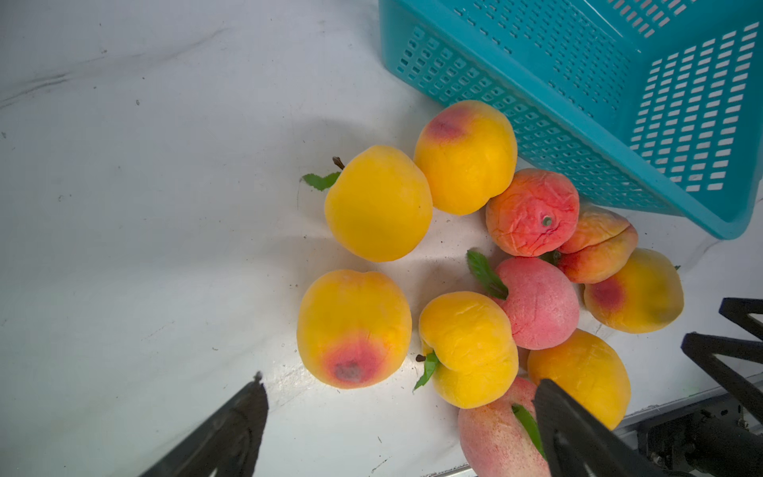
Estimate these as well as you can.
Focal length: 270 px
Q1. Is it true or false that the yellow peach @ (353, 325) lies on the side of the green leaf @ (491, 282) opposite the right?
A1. true

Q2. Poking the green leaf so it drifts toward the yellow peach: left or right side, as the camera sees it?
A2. right

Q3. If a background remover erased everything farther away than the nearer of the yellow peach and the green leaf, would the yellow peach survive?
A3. yes

